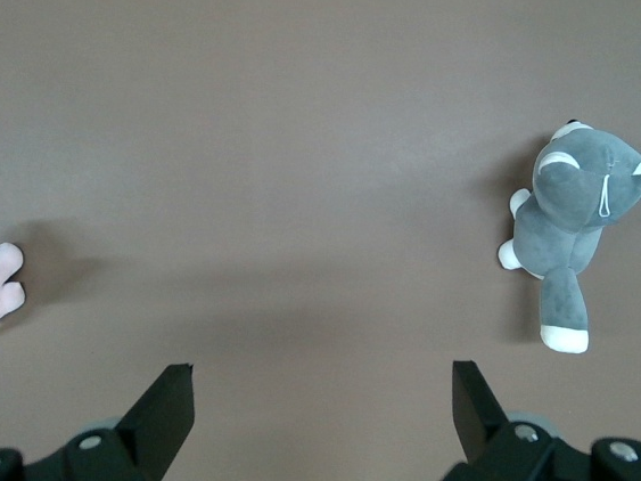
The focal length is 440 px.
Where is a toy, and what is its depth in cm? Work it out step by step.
Pixel: (3, 298)
Endpoints: (5, 243), (5, 315)
Size in the image = 315 − 243 = 72 px
Actual size ≈ 9.7 cm
Distance from the camera = focal length × actual size / size in the image = 440 × 9.7 / 72 = 59.3 cm
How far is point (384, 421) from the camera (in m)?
0.625
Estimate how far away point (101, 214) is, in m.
0.616
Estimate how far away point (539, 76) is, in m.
0.608
